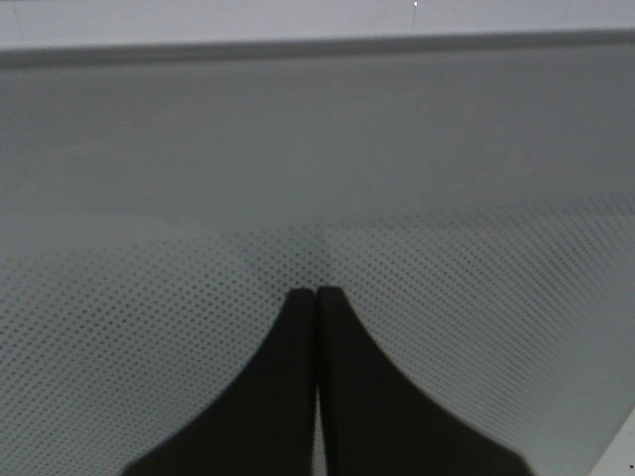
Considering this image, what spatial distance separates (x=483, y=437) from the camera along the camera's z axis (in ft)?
0.20

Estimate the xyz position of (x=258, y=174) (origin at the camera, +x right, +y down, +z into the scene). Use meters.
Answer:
(-0.016, -0.012, 0.140)

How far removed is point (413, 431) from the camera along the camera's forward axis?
0.06 m

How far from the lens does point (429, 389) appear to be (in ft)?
0.60

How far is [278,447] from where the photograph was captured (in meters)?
0.06

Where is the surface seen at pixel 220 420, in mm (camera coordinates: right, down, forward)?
(-13, 28, 68)

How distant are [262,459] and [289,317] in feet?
0.14

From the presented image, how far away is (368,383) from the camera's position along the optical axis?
0.08 meters

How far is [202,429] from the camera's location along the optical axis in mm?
66

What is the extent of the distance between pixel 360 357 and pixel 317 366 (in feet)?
0.06

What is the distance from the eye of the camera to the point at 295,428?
66 mm

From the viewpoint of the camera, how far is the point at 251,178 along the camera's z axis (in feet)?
0.46

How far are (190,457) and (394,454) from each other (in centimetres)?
2.4

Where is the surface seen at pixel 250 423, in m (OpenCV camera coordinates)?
(-0.009, 0.028, 0.067)

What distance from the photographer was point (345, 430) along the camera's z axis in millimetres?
65
